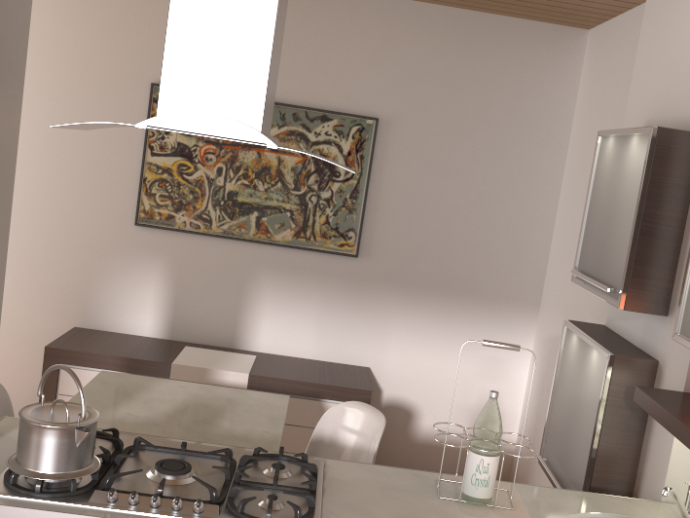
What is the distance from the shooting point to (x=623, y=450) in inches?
112

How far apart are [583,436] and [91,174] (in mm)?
3176

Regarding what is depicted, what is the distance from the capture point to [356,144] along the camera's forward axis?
16.0 ft

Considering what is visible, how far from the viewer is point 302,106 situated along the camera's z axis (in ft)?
15.9

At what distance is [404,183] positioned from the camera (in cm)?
493

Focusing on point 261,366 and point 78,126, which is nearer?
point 78,126

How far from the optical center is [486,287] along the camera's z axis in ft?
16.4

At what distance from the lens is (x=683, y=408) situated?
7.78 ft

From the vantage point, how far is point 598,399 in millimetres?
2866

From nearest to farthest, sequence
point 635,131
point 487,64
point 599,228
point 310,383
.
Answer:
1. point 635,131
2. point 599,228
3. point 310,383
4. point 487,64

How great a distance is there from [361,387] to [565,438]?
159 cm

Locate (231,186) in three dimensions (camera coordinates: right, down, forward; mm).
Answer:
(-642, -410, 4914)

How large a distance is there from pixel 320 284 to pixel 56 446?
299cm

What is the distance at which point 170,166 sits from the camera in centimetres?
490

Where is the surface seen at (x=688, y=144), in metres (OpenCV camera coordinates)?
(1.10, -0.36, 2.71)

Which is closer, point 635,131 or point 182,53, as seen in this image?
point 182,53

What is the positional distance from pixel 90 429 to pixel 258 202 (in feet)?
9.58

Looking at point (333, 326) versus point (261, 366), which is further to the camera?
point (333, 326)

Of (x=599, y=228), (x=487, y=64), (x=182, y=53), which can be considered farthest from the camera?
(x=487, y=64)

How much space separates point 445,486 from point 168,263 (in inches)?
113

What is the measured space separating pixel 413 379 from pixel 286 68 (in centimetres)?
193

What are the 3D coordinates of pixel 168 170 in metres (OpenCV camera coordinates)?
(-0.99, -0.50, 4.90)

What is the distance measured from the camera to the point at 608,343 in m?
2.99
